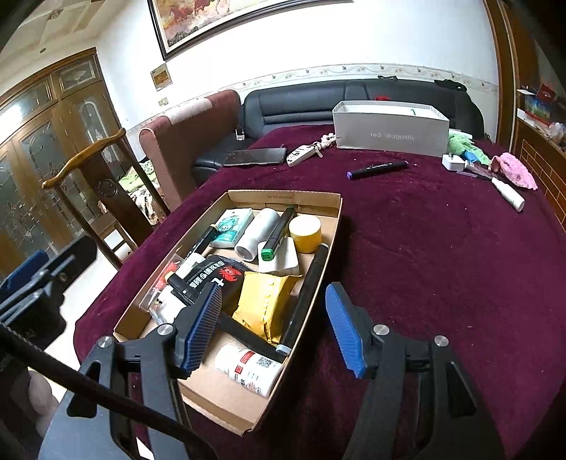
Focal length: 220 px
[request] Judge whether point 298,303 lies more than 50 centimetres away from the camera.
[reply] No.
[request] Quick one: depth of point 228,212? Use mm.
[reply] 350 millimetres.
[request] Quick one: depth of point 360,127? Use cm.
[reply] 42.6 centimetres.
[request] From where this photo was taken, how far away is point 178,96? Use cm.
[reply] 182.2 centimetres.
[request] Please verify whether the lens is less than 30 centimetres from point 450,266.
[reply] Yes.
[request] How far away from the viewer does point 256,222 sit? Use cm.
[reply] 28.9 centimetres.
